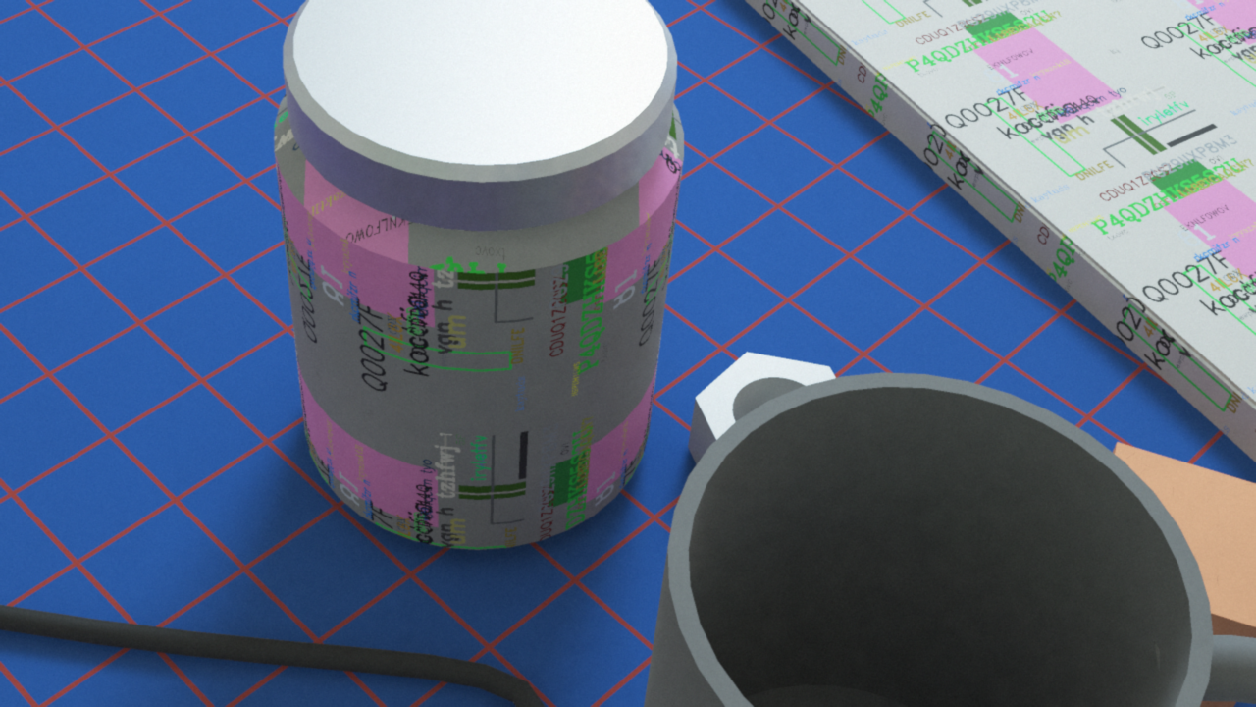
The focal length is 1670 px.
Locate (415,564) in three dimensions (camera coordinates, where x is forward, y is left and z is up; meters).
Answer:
(0.346, 0.044, -0.044)

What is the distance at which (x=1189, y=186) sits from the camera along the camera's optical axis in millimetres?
426

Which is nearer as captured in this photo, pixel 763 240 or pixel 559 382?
pixel 559 382

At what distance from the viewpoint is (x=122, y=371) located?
37.6cm

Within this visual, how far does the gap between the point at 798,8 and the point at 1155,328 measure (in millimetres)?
141

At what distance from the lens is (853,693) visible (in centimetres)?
32.8

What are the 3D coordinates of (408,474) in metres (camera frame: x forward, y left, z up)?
(0.327, 0.043, -0.024)

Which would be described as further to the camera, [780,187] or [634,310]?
[780,187]

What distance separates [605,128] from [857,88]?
0.193 m

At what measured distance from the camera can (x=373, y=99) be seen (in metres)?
0.282

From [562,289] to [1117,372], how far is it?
0.549 ft

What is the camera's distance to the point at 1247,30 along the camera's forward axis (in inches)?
18.70

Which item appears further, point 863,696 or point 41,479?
point 41,479

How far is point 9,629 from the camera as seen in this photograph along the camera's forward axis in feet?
1.069

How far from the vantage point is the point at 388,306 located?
0.294 meters

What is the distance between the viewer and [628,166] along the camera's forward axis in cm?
28.7
